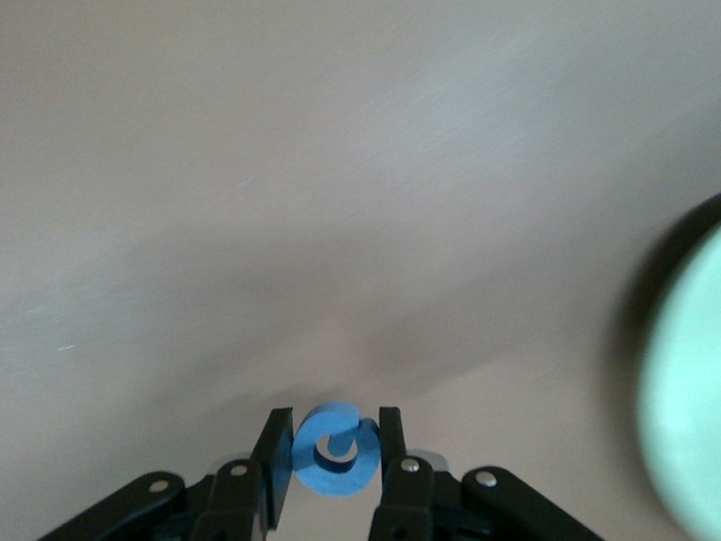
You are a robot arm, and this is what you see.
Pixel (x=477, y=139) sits 19.6 centimetres from the camera.
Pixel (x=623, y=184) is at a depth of 20.1 centimetres.
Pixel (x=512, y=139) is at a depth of 19.6 centimetres.
